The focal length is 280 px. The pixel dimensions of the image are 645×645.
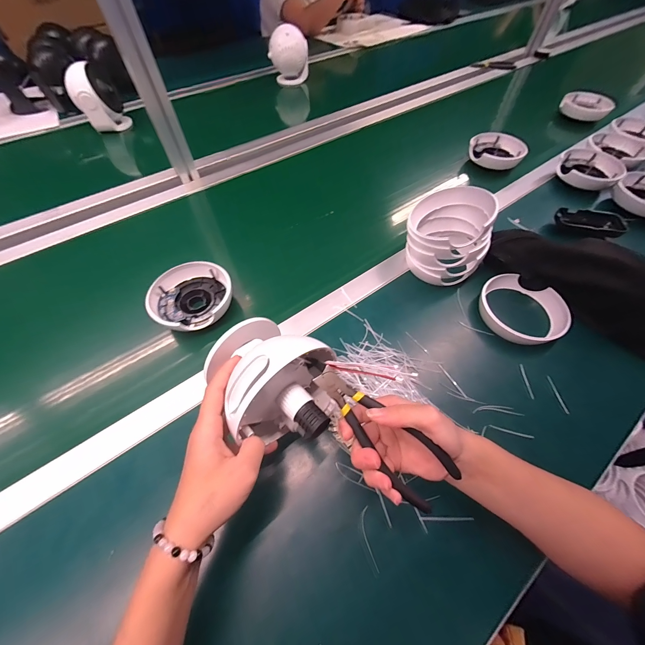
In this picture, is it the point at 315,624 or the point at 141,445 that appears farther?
the point at 141,445

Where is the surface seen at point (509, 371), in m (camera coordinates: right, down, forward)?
(0.253, 0.067, 0.375)

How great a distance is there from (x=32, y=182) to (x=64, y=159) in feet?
0.463

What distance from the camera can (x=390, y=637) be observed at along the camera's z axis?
0.803 feet

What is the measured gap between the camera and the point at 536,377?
37.2 centimetres

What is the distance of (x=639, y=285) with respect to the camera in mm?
361

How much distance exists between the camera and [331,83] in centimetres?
139.8

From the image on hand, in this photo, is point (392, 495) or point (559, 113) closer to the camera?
point (392, 495)

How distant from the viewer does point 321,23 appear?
1.267m

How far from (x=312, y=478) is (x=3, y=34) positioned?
2883 mm

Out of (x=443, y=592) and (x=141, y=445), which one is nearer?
(x=443, y=592)

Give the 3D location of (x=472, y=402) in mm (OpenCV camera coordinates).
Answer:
(191, 102, 353)

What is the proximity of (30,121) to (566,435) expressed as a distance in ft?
4.973

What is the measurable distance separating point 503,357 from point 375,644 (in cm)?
34.2

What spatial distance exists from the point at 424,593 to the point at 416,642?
34 millimetres

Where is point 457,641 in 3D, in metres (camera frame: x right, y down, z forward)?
(0.118, 0.278, 0.242)

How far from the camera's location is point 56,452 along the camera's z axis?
1.115 feet

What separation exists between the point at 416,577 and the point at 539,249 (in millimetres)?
429

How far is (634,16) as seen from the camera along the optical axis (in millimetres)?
1302

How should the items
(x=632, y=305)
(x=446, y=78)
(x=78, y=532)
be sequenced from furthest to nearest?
(x=446, y=78) → (x=632, y=305) → (x=78, y=532)

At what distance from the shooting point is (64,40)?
0.892 m

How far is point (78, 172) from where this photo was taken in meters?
1.029

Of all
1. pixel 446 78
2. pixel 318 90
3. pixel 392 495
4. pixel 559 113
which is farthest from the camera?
pixel 318 90
